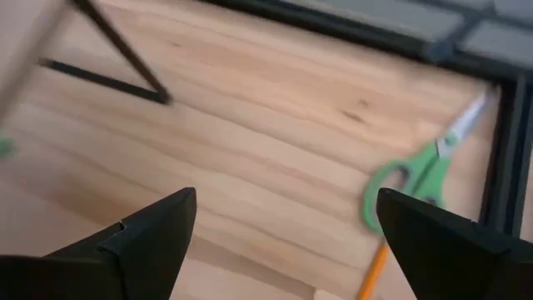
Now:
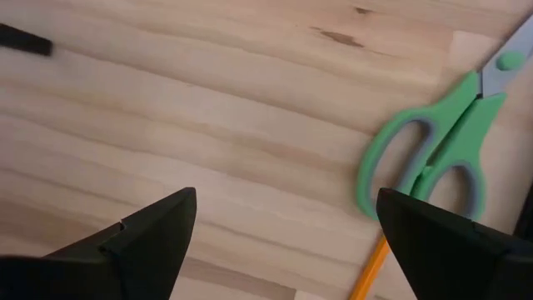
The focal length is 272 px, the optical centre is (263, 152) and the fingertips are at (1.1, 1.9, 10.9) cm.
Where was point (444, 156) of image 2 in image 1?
[419, 193]
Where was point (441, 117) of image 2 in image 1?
[415, 167]
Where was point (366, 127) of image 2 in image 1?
[367, 171]
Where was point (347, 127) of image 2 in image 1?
[355, 169]
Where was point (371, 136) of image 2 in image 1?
[371, 177]
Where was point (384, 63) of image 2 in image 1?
[378, 133]
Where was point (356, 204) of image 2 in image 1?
[362, 221]
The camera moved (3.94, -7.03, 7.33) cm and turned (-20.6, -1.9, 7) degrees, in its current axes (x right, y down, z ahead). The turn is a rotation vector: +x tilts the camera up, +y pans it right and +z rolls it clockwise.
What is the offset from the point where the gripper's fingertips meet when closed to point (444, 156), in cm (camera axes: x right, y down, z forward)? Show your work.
Match in image 1: (419, 193)
Lens distortion: small
With the camera's turn undone = (419, 193) rotated by (20.6, 1.9, -7) degrees = (433, 73)
Disparity in y = 73 - 156 = -83 px
Pixels from centre = 73 - 152 = -79 px
Depth = (focal length * move down - pixels from centre * move ahead) / disparity = (272 * (-7.03) - (-79) * 7.33) / (-83) = (-1912.16 - (-579.07)) / (-83) = -1333.09 / (-83) = 16.1 cm
Right of the camera = (x - centre x) * depth / focal length = (444 - 263) * 16.1 / 272 = 10.7 cm
Down from the camera = (y - centre y) * depth / focal length = (156 - 152) * 16.1 / 272 = 0.2 cm
Offset = (right, down, depth) - fingertips = (10.7, 0.2, 16.1) - (1.1, 1.9, 10.9) = (9.6, -1.7, 5.2) cm
Between the fingers? no
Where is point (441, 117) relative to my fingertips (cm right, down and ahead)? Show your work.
Match in image 1: (415, 167)
Lens distortion: small
With the camera's turn undone = (415, 167) rotated by (20.6, 1.9, -7) degrees = (431, 45)
Disparity in y = 45 - 117 = -72 px
Pixels from centre = 45 - 152 = -107 px
Depth = (focal length * move down - pixels from centre * move ahead) / disparity = (272 * (-7.03) - (-107) * 7.33) / (-72) = (-1912.16 - (-784.31)) / (-72) = -1127.85 / (-72) = 15.7 cm
Right of the camera = (x - centre x) * depth / focal length = (441 - 263) * 15.7 / 272 = 10.3 cm
Down from the camera = (y - centre y) * depth / focal length = (117 - 152) * 15.7 / 272 = -2.0 cm
Offset = (right, down, depth) - fingertips = (10.3, -2.0, 15.7) - (1.1, 1.9, 10.9) = (9.2, -3.9, 4.8) cm
Between the fingers? no
